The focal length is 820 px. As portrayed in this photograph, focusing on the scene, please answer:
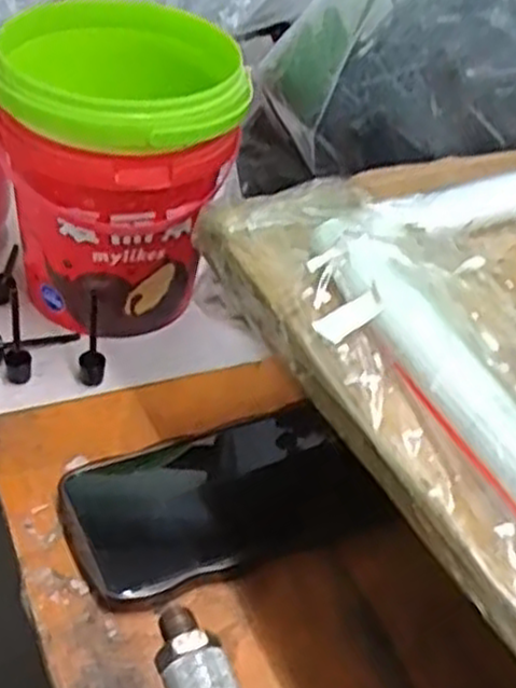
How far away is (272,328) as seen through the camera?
0.326 m

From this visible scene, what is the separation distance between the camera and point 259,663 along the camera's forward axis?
348 millimetres

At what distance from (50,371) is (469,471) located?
274mm

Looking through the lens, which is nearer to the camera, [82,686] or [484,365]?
[484,365]

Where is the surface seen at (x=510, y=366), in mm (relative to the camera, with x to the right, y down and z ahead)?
(88, 8, 300)

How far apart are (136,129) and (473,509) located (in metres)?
0.238

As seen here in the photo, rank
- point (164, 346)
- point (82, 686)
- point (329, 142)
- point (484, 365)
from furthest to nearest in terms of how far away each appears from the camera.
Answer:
point (164, 346)
point (329, 142)
point (82, 686)
point (484, 365)

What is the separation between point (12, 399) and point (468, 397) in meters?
0.264

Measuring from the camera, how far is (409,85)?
17.13 inches

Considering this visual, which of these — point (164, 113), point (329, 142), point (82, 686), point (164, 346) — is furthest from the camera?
point (164, 346)

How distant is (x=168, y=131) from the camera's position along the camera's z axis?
1.311 feet

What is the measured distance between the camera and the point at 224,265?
35.6 centimetres

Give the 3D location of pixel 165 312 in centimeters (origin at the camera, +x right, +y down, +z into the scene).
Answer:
(-5.7, -1.9, 49.8)

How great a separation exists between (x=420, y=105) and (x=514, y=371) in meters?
0.190

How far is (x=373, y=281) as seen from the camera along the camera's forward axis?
0.317 meters

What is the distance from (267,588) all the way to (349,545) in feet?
0.160

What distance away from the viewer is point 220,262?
1.174ft

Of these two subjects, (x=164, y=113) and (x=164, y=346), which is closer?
(x=164, y=113)

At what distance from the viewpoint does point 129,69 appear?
19.10 inches

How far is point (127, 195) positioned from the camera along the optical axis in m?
0.419

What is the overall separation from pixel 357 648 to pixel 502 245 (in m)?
0.186

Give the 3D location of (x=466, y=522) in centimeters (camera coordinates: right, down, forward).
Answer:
(6.3, 5.5, 25.5)

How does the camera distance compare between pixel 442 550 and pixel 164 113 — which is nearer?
pixel 442 550
